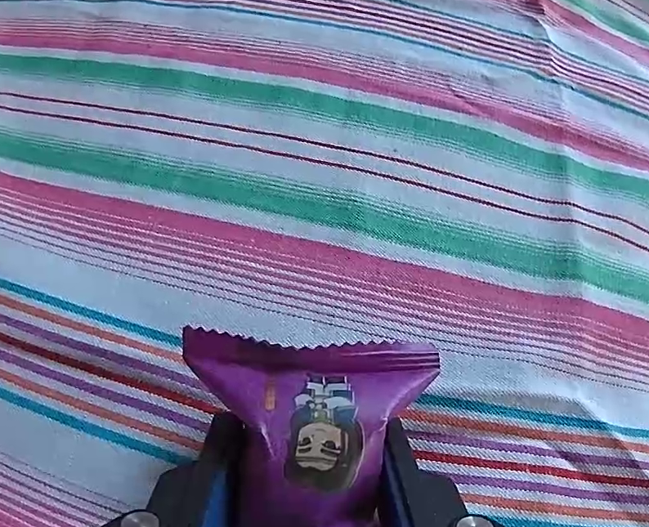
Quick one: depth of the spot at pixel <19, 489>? Its depth is about 104 millimeters.
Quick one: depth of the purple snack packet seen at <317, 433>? Its depth is about 95 millimeters.
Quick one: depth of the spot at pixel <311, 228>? Its depth is about 153 millimeters.
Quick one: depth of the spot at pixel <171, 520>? Its depth is about 76 millimeters.
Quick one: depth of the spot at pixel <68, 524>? Its depth is about 102 millimeters.
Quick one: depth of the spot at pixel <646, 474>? Its depth is about 120 millimeters.
